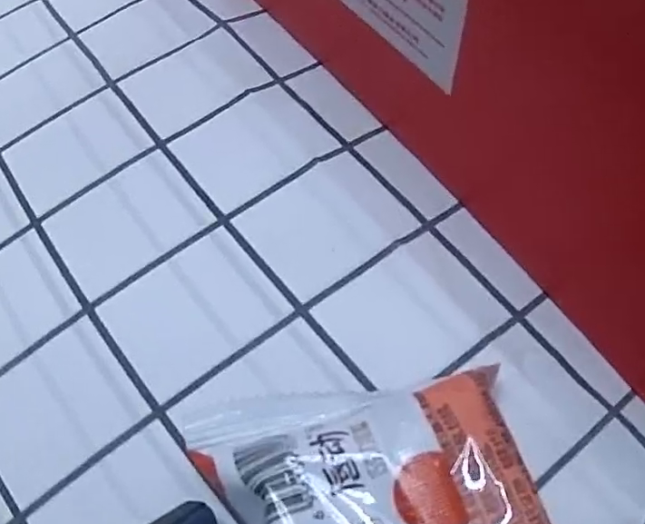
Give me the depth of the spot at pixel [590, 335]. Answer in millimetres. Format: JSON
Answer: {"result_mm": 180}
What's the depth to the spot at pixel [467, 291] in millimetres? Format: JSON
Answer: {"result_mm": 189}
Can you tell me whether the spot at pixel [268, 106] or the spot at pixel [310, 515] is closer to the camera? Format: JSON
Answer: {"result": "spot at pixel [310, 515]"}
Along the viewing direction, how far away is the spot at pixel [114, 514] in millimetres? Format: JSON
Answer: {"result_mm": 155}
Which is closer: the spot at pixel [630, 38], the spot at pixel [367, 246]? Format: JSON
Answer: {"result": "spot at pixel [630, 38]"}
